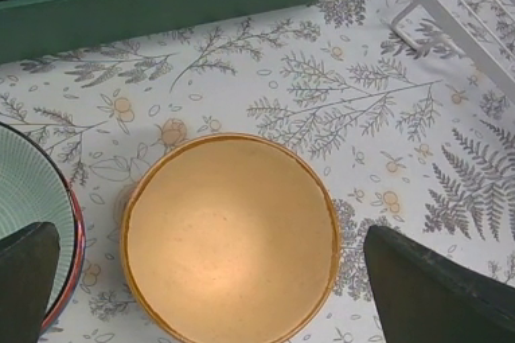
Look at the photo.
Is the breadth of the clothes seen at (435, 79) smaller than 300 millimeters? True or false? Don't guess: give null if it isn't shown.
null

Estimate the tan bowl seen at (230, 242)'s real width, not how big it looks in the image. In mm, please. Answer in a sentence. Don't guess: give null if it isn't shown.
The physical width of the tan bowl seen at (230, 242) comes out to 111 millimeters.

